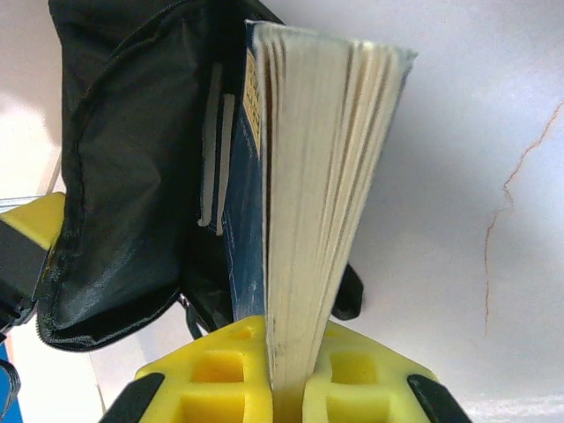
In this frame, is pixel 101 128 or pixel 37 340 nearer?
pixel 101 128

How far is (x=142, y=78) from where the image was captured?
22.1 cm

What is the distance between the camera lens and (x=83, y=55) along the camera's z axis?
34.1 centimetres

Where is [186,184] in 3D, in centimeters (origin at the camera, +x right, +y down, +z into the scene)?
(-7.2, -2.1, 26.5)

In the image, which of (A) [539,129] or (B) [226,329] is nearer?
(B) [226,329]

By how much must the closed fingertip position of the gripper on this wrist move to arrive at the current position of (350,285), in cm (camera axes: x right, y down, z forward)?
(5.0, 2.0, 16.0)

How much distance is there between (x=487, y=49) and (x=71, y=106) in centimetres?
39.4

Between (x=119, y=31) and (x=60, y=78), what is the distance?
1.042 ft

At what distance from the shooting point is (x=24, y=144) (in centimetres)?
65.8

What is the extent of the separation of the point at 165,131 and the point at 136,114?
0.071 ft

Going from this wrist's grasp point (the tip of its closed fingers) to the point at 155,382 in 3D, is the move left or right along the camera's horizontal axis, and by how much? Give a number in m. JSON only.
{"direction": "left", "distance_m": 0.023}

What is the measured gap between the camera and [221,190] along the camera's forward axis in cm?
29.1

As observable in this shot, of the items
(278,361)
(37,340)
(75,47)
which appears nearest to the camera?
(278,361)

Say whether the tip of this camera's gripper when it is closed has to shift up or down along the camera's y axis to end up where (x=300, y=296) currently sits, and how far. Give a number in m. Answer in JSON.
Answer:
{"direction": "up", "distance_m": 0.020}

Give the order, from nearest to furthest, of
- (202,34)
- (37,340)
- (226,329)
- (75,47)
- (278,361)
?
(278,361) → (226,329) → (202,34) → (75,47) → (37,340)

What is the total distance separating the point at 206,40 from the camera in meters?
0.221

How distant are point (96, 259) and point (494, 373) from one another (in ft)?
0.859

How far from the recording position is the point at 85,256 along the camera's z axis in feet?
0.775

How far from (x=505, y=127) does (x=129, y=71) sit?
0.728 ft

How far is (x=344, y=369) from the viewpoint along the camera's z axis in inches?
2.83

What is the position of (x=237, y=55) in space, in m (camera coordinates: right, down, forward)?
(-0.030, -0.109, 0.240)

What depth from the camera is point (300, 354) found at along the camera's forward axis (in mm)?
61

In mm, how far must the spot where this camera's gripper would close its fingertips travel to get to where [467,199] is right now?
154

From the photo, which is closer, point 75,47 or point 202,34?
point 202,34

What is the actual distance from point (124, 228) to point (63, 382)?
698 millimetres

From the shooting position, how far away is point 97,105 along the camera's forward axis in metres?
0.223

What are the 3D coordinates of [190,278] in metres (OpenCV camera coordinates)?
(-0.083, 0.062, 0.321)
